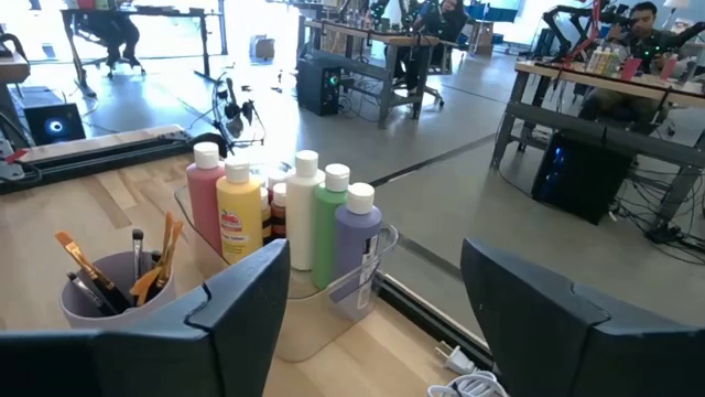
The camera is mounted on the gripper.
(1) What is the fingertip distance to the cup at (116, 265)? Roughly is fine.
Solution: 29 centimeters.
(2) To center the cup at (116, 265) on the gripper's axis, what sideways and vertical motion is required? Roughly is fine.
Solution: Left: 21 centimeters, down: 11 centimeters.
